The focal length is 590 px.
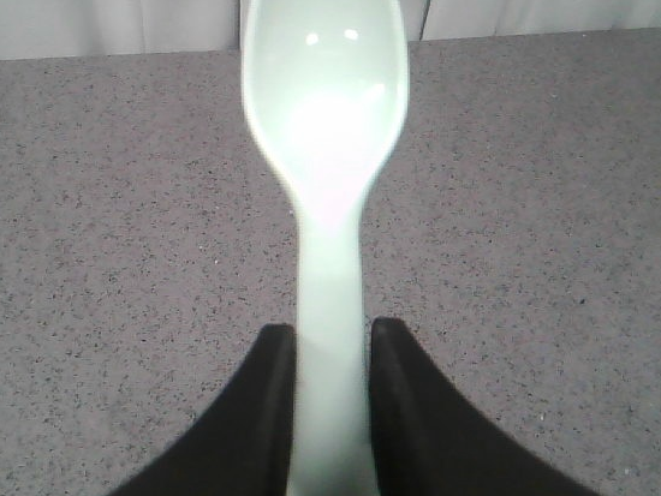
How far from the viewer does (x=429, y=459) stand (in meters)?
0.073

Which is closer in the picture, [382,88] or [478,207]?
[382,88]

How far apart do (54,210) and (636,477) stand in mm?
494

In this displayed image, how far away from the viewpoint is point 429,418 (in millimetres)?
83

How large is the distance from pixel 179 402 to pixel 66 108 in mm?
344

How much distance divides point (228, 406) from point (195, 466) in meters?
0.015

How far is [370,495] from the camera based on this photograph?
0.128 metres

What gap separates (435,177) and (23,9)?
1.495ft

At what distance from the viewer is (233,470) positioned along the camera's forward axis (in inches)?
2.74

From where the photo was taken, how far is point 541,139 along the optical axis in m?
0.630

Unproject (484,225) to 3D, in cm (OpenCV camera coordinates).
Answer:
(14.3, -2.1, 54.8)

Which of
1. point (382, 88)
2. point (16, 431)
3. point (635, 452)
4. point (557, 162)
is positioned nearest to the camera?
point (382, 88)

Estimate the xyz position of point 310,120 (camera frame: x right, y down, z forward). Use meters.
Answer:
(-0.005, -0.030, 0.136)

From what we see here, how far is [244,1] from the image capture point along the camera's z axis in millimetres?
635

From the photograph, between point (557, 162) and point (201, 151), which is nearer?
point (201, 151)

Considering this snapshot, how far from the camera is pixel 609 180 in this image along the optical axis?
0.599m

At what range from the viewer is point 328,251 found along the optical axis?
120 millimetres

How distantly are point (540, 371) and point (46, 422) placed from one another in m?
0.354

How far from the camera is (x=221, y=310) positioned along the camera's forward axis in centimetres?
46.7

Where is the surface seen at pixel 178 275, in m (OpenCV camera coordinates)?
(-0.123, 0.022, 0.483)

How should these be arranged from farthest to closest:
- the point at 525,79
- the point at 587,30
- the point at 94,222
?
1. the point at 587,30
2. the point at 525,79
3. the point at 94,222

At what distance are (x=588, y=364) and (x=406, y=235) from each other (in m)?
0.177

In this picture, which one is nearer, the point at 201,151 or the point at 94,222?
the point at 94,222
